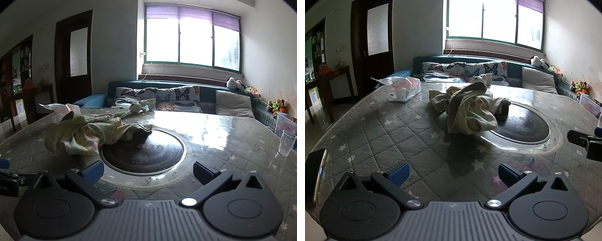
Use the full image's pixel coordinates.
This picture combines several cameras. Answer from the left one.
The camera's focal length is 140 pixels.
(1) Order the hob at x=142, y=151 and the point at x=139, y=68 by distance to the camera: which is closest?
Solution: Looks like the hob at x=142, y=151.
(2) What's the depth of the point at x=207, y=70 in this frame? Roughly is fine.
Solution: 229 cm or so.
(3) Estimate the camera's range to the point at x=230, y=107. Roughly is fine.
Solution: Close to 164 cm.
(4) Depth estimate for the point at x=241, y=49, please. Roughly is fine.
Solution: That's 206 cm.
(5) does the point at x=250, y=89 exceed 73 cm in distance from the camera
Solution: yes
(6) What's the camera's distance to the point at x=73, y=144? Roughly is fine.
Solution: About 26 cm from the camera.
